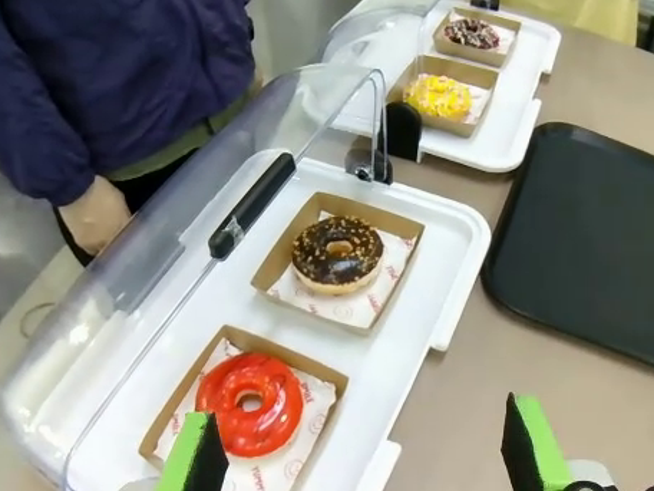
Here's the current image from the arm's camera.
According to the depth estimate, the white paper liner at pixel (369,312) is 0.50 m from the camera.
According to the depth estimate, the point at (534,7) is 1.73 m from the camera.
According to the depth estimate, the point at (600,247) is 0.55 m from the camera.
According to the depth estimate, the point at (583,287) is 0.51 m from the camera.
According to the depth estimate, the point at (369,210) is 0.56 m from the camera.
